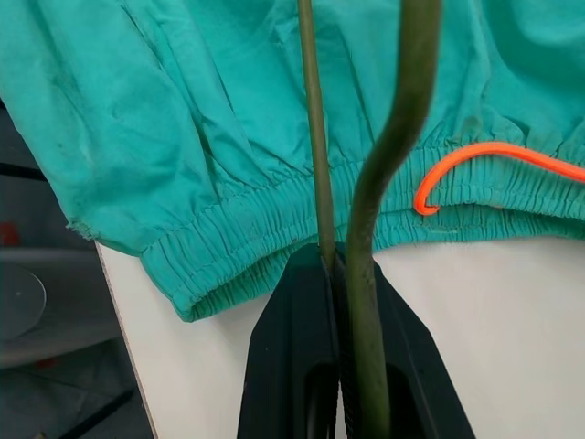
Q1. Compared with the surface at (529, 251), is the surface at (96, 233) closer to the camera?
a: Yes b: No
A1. a

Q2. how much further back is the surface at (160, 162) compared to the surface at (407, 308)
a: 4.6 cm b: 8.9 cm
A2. a

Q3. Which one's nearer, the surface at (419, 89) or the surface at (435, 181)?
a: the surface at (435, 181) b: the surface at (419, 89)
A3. b

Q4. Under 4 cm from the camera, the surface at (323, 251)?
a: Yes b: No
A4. b

